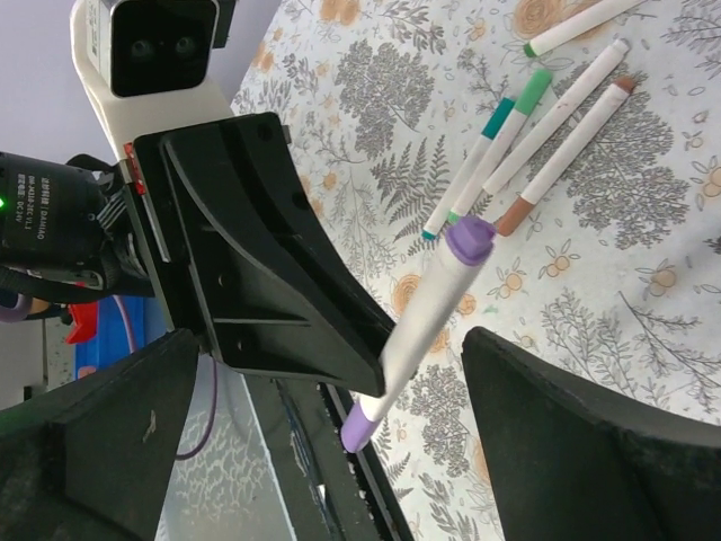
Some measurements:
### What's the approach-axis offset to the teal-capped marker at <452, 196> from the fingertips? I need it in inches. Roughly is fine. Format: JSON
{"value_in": 8}

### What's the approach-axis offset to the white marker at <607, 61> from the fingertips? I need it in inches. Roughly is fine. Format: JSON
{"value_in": 9}

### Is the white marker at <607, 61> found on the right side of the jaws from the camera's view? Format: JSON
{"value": true}

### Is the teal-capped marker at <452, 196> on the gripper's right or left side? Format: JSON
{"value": "right"}

